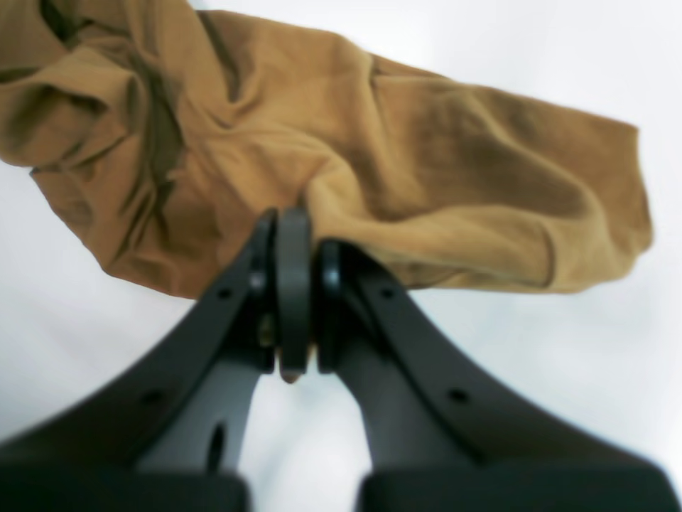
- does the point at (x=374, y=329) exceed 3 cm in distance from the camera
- yes
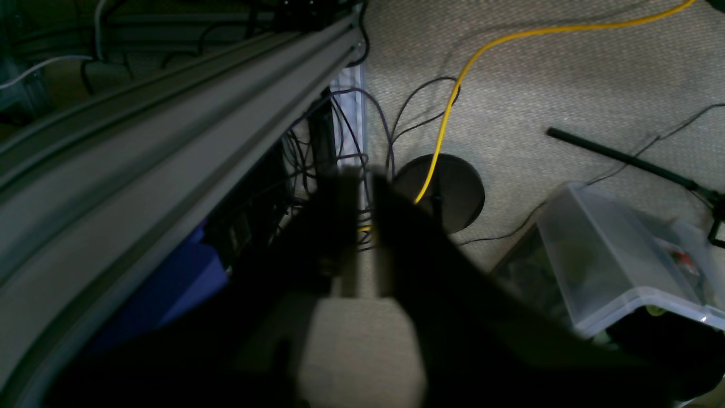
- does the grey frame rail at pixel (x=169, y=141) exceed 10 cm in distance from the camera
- yes
